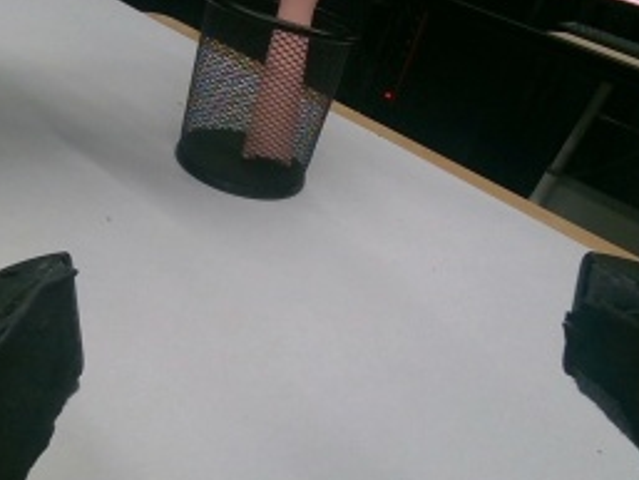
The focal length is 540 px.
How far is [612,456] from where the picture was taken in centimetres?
22.5

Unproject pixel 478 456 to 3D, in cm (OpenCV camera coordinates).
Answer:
(5.7, 7.8, 20.0)

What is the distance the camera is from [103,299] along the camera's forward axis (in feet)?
0.661

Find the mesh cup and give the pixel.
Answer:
(254,95)

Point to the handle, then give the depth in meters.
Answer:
(282, 78), 0.276 meters

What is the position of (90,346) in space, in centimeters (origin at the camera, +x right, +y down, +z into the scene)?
(-7.9, 3.7, 18.1)

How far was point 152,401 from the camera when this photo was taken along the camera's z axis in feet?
0.561

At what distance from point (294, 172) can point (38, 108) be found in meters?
0.164

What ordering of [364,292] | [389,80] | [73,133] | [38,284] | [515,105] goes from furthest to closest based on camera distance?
[389,80] → [515,105] → [73,133] → [364,292] → [38,284]

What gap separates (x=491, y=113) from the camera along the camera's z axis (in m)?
1.738

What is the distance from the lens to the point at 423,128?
1.881m

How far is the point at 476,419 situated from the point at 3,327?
0.193 m

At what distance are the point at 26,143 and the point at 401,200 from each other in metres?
0.238

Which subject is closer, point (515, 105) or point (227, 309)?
point (227, 309)

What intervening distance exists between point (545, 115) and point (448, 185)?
1.369m

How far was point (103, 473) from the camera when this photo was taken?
0.478 ft

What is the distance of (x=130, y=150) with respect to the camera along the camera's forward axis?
311 mm

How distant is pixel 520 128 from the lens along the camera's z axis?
1.689 metres
